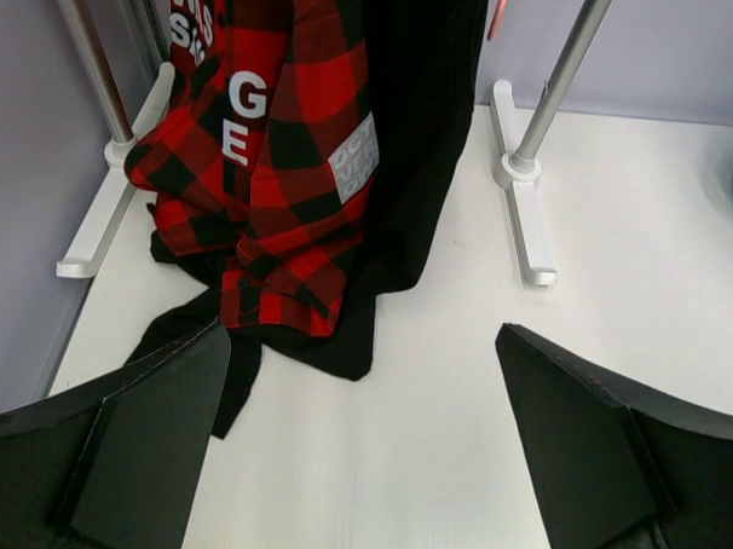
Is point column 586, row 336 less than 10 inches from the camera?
Nope.

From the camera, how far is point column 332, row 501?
~15.9 inches.

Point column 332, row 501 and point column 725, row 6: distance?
~31.2 inches.

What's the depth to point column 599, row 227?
~23.9 inches.

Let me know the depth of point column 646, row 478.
~2.8 inches.

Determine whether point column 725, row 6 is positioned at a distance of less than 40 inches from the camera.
Yep.

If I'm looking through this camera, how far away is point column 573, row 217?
~24.1 inches.

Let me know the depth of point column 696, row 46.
~26.5 inches.

